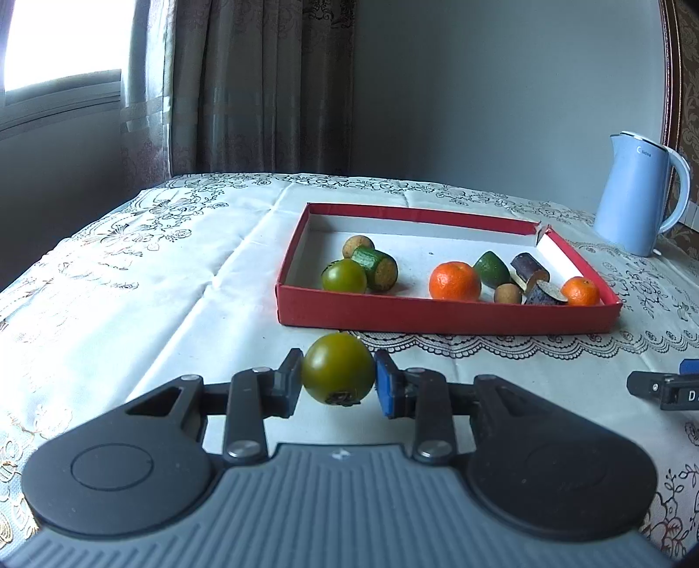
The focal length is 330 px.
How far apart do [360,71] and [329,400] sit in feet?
4.47

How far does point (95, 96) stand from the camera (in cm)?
53.6

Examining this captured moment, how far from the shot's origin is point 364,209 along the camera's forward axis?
380 mm

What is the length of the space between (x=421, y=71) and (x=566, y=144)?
0.61 meters

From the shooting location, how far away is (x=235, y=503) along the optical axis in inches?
1.74

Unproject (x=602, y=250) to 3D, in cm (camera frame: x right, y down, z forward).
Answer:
(44.8, -4.5, 42.1)

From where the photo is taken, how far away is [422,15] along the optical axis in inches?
36.78

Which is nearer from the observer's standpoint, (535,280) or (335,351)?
(335,351)

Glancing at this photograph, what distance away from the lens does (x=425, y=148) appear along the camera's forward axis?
117.1cm

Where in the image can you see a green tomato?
(337, 368)

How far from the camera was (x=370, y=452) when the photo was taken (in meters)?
0.06

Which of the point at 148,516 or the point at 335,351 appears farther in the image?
the point at 335,351

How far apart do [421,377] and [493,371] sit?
0.14m

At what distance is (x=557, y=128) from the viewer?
2.852 ft

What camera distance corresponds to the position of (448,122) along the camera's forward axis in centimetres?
108.7

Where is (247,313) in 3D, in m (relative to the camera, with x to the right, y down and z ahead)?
(-0.071, 0.028, 0.244)

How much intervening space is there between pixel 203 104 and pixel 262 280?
60.7 centimetres

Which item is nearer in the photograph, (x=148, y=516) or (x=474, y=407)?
(x=148, y=516)
